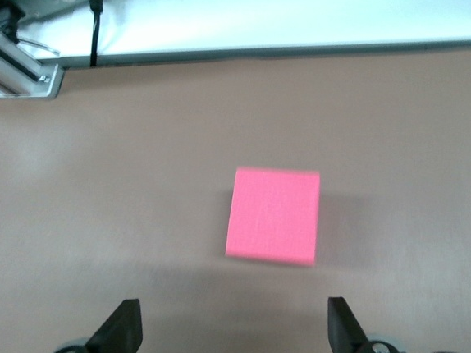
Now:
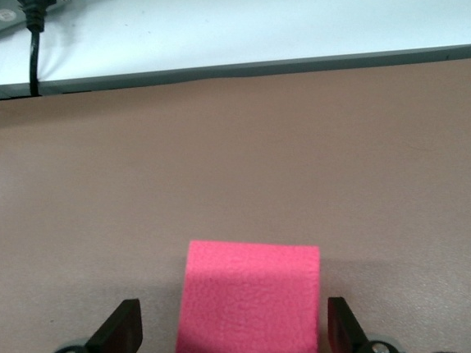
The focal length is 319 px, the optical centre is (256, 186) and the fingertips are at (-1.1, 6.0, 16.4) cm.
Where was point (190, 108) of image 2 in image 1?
[223, 82]
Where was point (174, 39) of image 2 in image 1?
[208, 24]
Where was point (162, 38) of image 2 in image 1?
[198, 23]
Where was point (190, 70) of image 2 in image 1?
[222, 51]
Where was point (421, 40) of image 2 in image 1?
[404, 34]
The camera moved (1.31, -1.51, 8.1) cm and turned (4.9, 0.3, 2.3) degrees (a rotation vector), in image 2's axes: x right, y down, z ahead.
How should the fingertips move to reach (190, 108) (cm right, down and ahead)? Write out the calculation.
Same point in image 1: (223, 82)
Lens distortion: small
With the camera's turn undone = (223, 82) rotated by (-4.9, -0.3, -2.3) degrees = (219, 113)
Disparity in x = 219 - 190 = 29 px
Pixels from centre = 219 - 256 = -37 px
Depth = (focal length · move right - pixels from centre · move ahead) / disparity = (319 · 1.31 - (-37) · 8.1) / 29 = (417.89 - (-299.7)) / 29 = 717.59 / 29 = 24.7 cm
Right of the camera = (x - centre x) · depth / focal length = (190 - 256) · 24.7 / 319 = -5.1 cm
Down from the camera = (y - centre y) · depth / focal length = (108 - 186) · 24.7 / 319 = -6.0 cm
From the fingertips = (right, down, depth) - fingertips = (-5.1, -6.0, 24.7) - (-1.1, 6.0, 16.4) = (-4.0, -12.0, 8.3) cm
Between the fingers? no
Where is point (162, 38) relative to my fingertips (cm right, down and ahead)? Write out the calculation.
Same point in image 1: (198, 23)
Lens distortion: small
With the camera's turn undone = (198, 23) rotated by (-4.9, -0.3, -2.3) degrees = (193, 58)
Disparity in x = 193 - 162 = 31 px
Pixels from centre = 193 - 256 = -63 px
Depth = (focal length · move right - pixels from centre · move ahead) / disparity = (319 · 1.31 - (-63) · 8.1) / 31 = (417.89 - (-510.3)) / 31 = 928.19 / 31 = 29.9 cm
Right of the camera ≈ -8.9 cm
Down from the camera ≈ -14.0 cm
From the fingertips = (right, down, depth) - fingertips = (-8.9, -14.0, 29.9) - (-1.1, 6.0, 16.4) = (-7.8, -20.0, 13.5) cm
Between the fingers? no
